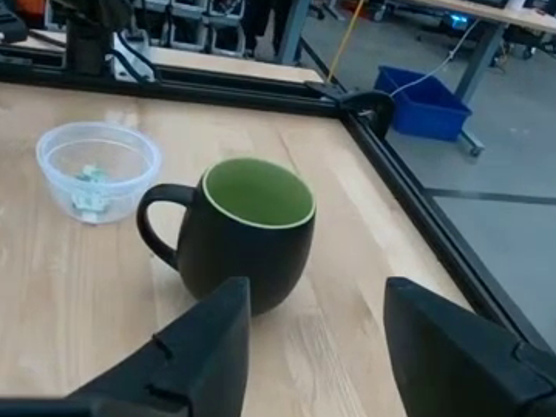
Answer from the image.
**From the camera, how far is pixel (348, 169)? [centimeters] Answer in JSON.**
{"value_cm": 64}

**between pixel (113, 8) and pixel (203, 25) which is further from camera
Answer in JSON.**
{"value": "pixel (203, 25)"}

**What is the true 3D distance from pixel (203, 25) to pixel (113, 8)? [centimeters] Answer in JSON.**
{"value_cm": 165}

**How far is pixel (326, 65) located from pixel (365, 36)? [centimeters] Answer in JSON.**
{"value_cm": 88}

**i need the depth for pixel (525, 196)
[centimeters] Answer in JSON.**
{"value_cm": 256}

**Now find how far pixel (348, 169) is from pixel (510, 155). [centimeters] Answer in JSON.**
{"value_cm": 263}

